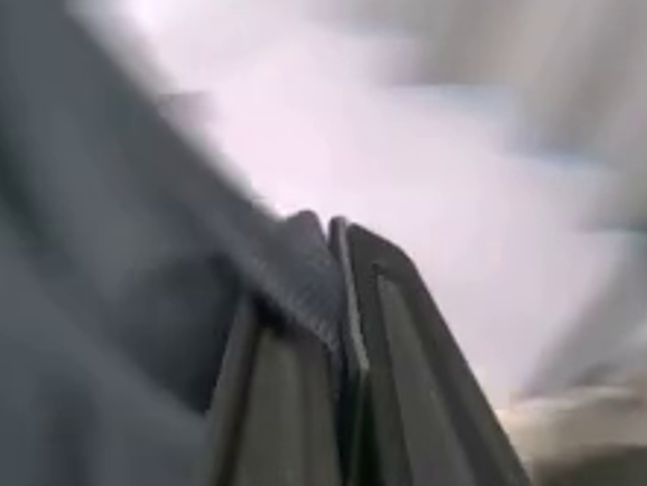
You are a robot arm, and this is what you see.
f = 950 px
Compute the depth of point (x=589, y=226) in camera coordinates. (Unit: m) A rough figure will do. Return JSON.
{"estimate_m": 1.5}
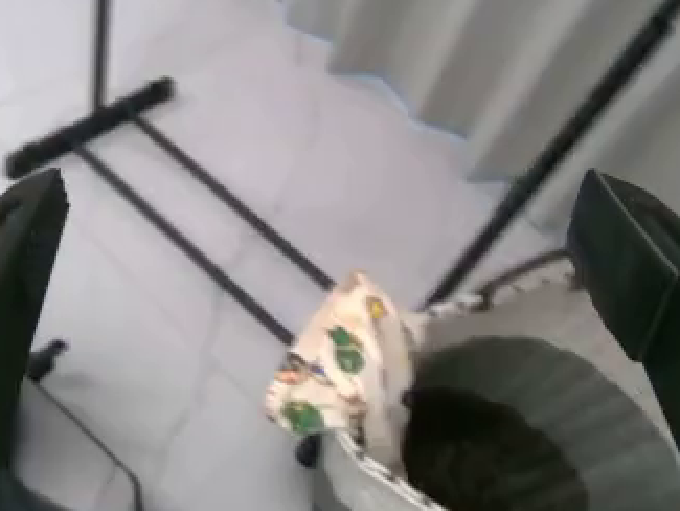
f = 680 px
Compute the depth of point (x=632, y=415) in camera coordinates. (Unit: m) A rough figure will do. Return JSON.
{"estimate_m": 0.9}
